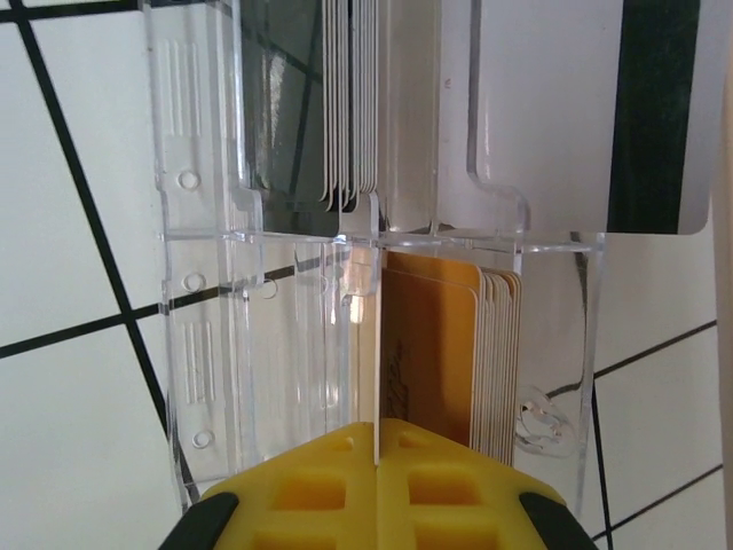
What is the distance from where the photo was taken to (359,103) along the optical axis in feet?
0.322

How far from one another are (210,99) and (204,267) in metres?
0.059

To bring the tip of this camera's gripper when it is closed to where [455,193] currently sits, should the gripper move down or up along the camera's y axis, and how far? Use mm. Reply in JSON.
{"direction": "up", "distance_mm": 55}

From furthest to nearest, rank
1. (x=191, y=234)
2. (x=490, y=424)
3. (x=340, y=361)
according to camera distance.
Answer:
(x=340, y=361) → (x=191, y=234) → (x=490, y=424)

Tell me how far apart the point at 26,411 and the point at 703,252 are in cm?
33.1

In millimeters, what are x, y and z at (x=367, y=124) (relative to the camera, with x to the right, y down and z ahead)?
(0, -34, 99)

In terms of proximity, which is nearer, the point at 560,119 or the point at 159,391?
the point at 560,119

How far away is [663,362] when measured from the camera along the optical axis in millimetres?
258

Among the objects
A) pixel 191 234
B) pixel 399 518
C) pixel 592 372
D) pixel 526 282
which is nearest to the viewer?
pixel 399 518

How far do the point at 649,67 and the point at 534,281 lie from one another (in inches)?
5.48

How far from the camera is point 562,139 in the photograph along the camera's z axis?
0.317 feet

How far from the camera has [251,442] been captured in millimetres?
179

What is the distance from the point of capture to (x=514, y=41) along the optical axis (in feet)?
0.328

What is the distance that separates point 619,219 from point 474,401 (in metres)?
0.048

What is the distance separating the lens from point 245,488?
6.5 centimetres

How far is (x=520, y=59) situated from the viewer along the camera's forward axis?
0.100 meters

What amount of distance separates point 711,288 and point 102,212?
0.313 metres

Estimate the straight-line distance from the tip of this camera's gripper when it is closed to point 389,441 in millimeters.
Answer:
15

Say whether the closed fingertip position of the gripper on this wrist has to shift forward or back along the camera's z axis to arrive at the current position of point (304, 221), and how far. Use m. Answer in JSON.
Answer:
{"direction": "forward", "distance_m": 0.018}

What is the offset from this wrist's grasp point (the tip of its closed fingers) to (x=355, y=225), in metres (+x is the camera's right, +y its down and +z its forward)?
(-0.004, -0.047, 0.010)

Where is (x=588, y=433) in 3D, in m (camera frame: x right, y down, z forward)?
(0.122, 0.084, 0.246)

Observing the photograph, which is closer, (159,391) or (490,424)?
(490,424)

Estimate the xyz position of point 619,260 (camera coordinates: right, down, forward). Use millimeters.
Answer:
(132, -10, 235)

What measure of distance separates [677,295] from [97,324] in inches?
11.27

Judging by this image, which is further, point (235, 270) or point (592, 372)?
point (592, 372)

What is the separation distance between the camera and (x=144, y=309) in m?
0.161

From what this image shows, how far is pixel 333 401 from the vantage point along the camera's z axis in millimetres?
187
